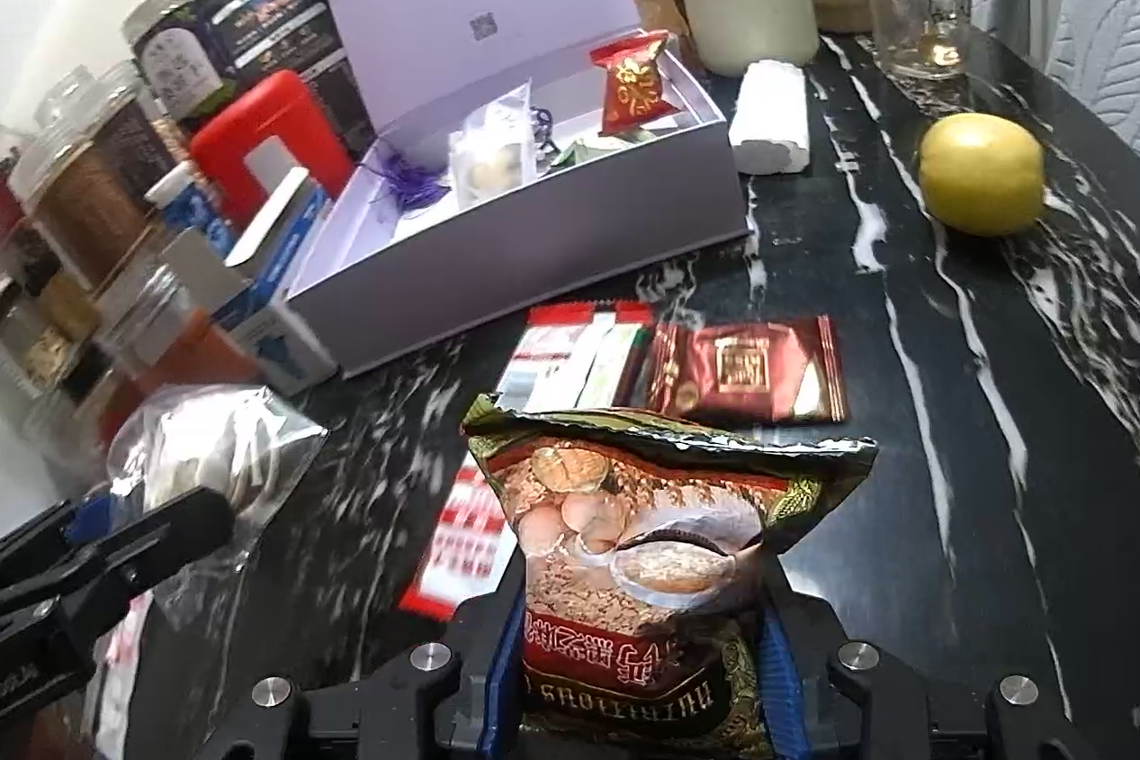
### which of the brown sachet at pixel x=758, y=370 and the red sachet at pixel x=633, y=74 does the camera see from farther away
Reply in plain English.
It's the red sachet.

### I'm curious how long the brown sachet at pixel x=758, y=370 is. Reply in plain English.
Roughly 6.5 centimeters at its longest.

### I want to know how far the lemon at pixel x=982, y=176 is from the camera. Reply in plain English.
The lemon at pixel x=982, y=176 sits about 17.2 centimeters away.

